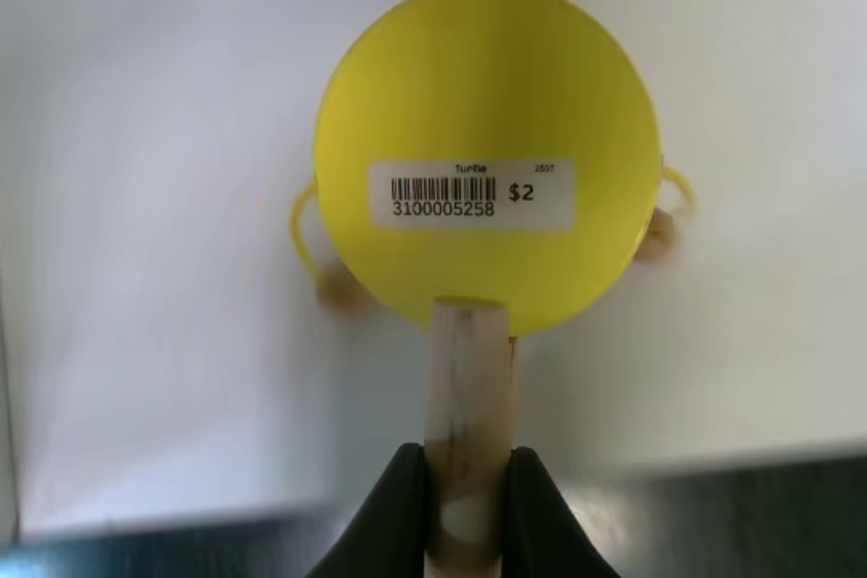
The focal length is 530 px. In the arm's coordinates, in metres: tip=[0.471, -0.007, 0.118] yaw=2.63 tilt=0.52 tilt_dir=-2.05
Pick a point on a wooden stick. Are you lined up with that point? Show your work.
Wooden stick: at (472, 400)
Where the gripper would land: (467, 455)
Gap right in the picture ~ 0.001 m
Gap up in the picture ~ 0.012 m
Picture right, in the arm's axes = (cos(yaw), sin(yaw)) = (cos(2.63), sin(2.63)) = (-0.872, 0.490)
Picture up, in the arm's axes = (-sin(yaw), cos(yaw)) = (-0.490, -0.872)
Move = gap right * picture right + gap up * picture up = 0.001 * (-0.872, 0.490) + 0.012 * (-0.490, -0.872) = (-0.007, -0.010) m
New position = tip + move = (0.471, -0.007) + (-0.007, -0.010) = (0.464, -0.017) m
Length of the move = sqrt((-0.007)**2 + (-0.010)**2) = 0.012 m
Lined up (within 0.02 m)? 0.012 < 0.02, so yes
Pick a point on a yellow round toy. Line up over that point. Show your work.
Yellow round toy: at (485, 161)
Where the gripper would land: (467, 455)
Gap right in the picture ~ 0.002 m
Gap up in the picture ~ 0.051 m
Picture right, in the arm's axes = (cos(yaw), sin(yaw)) = (cos(2.63), sin(2.63)) = (-0.872, 0.490)
Picture up, in the arm's axes = (-sin(yaw), cos(yaw)) = (-0.490, -0.872)
Move = gap right * picture right + gap up * picture up = 0.002 * (-0.872, 0.490) + 0.051 * (-0.490, -0.872) = (-0.027, -0.043) m
New position = tip + move = (0.471, -0.007) + (-0.027, -0.043) = (0.444, -0.050) m
Length of the move = sqrt((-0.027)**2 + (-0.043)**2) = 0.051 m
Lined up to begin with (within 0.02 m)? 0.051 >= 0.02, so no
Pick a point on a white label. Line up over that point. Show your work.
White label: at (472, 191)
Where the gripper would land: (467, 455)
Gap right in the picture ~ 0.000 m
Gap up in the picture ~ 0.046 m
Picture right, in the arm's axes = (cos(yaw), sin(yaw)) = (cos(2.63), sin(2.63)) = (-0.872, 0.490)
Picture up, in the arm's axes = (-sin(yaw), cos(yaw)) = (-0.490, -0.872)
Move = gap right * picture right + gap up * picture up = 0.000 * (-0.872, 0.490) + 0.046 * (-0.490, -0.872) = (-0.023, -0.040) m
New position = tip + move = (0.471, -0.007) + (-0.023, -0.040) = (0.448, -0.047) m
Length of the move = sqrt((-0.023)**2 + (-0.040)**2) = 0.046 m
Lined up to begin with (within 0.02 m)? 0.046 >= 0.02, so no
